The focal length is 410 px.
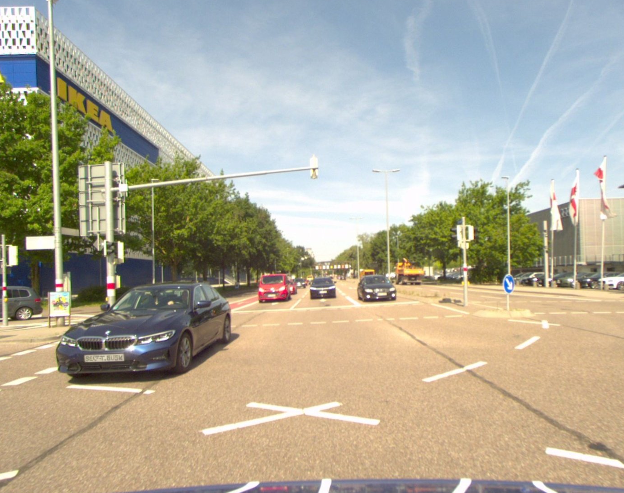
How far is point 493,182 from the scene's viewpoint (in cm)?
5175

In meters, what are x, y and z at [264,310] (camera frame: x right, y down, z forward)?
(-2.44, 3.38, 21.38)

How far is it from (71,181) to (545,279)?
38.6m

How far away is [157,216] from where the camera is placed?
38989 millimetres

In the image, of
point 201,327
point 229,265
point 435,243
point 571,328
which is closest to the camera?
point 201,327

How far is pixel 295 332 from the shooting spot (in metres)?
11.9

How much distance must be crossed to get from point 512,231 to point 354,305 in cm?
2780

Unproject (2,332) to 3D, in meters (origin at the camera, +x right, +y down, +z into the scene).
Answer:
(-11.07, 3.10, 15.07)

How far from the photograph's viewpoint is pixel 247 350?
29.6ft

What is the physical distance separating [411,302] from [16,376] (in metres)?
16.8

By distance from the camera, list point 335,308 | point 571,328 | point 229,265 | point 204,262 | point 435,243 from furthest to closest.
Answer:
point 229,265
point 204,262
point 435,243
point 335,308
point 571,328

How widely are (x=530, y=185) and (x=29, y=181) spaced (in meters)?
47.0

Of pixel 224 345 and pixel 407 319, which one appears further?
pixel 407 319

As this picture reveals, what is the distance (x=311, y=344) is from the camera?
9.63m

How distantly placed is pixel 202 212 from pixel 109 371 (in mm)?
30898

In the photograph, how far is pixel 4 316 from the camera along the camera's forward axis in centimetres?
1927

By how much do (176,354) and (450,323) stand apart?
879cm

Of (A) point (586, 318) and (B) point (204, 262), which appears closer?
(A) point (586, 318)

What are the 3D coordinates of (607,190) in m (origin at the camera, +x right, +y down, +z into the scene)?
(19.37, -3.59, 26.45)

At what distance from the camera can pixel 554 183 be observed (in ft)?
108

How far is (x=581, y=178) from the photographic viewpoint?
96.8 ft

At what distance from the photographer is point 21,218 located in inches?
1009

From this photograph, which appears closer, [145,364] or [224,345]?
[145,364]
